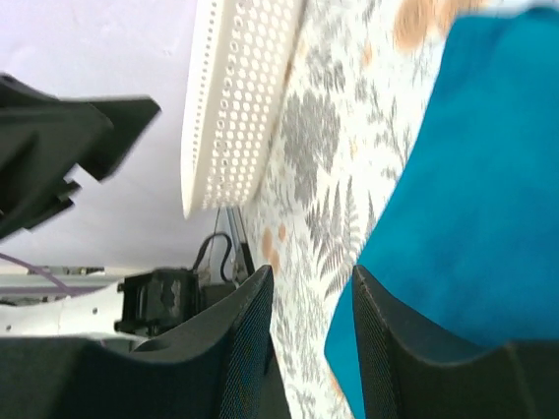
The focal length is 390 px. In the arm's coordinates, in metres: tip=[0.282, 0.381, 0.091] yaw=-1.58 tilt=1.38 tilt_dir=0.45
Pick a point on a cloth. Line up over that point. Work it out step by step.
Cloth: pixel (499, 238)
Where the gripper would land: (464, 278)
Offset right in the image ≈ 0.036 m
Offset up in the image ≈ 0.012 m
Image right, in the arm's axes = (cos(yaw), sin(yaw)) = (cos(-1.58), sin(-1.58)) = (-0.009, -1.000)
Image up, in the arm's axes = (-sin(yaw), cos(yaw)) = (1.000, -0.009)
Move = offset right * image right + offset up * image up = 0.036 * (-0.009, -1.000) + 0.012 * (1.000, -0.009) = (0.012, -0.036) m
New position = tip + move = (0.282, 0.381) + (0.012, -0.036) = (0.294, 0.345) m
Length of the move = sqrt(0.012^2 + (-0.036)^2) = 0.038 m
Lined up before moving (within 0.02 m)? 0.038 >= 0.02, so no
